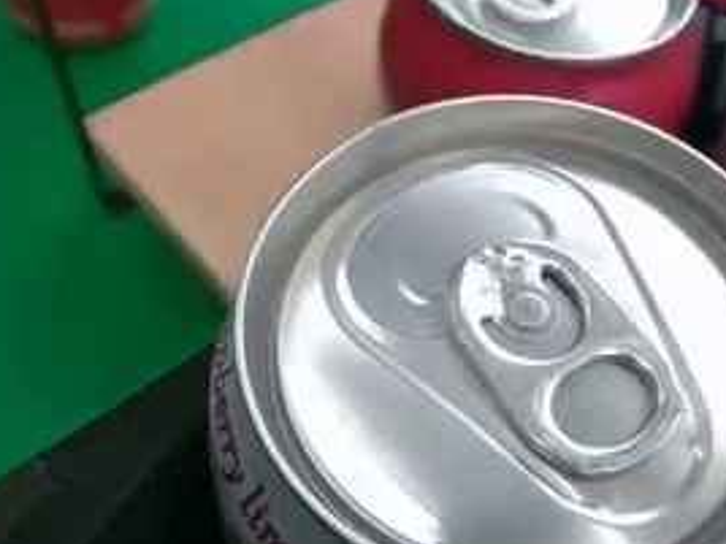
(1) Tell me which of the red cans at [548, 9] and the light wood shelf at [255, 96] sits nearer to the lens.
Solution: red cans
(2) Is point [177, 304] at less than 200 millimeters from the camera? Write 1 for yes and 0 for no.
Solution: 0
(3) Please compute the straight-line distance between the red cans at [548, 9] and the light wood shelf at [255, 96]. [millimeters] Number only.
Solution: 173
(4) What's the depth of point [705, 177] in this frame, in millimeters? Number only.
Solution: 88
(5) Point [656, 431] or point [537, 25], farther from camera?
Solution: point [537, 25]
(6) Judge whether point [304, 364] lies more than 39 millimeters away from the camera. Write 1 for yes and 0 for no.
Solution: 1
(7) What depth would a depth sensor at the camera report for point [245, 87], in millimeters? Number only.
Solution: 313
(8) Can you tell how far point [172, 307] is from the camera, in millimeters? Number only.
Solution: 315
